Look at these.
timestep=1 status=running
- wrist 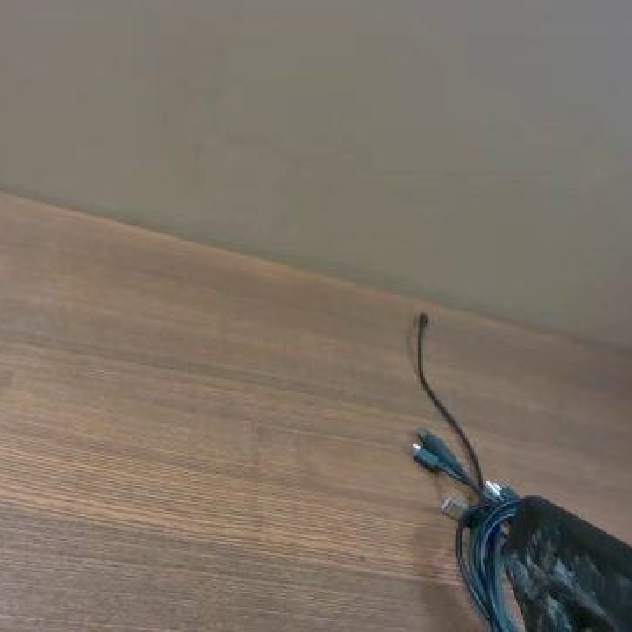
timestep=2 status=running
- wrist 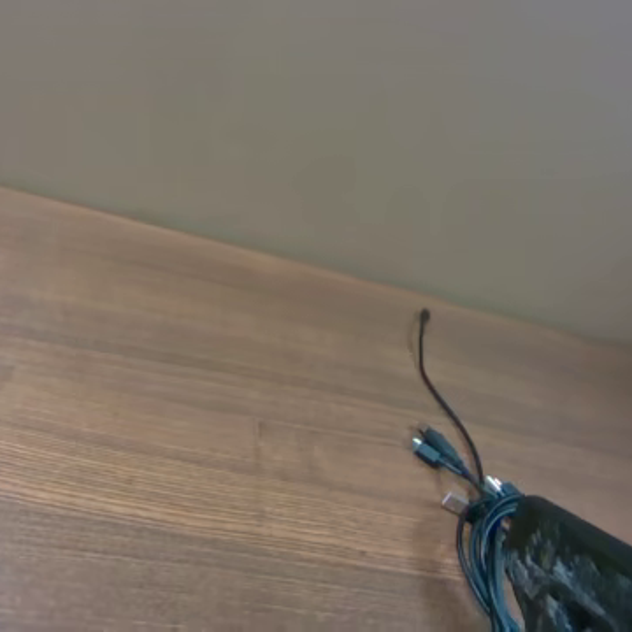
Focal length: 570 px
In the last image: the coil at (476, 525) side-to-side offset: right 5 inches
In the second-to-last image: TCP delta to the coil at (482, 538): right 5 inches, down 7 inches and forward 6 inches
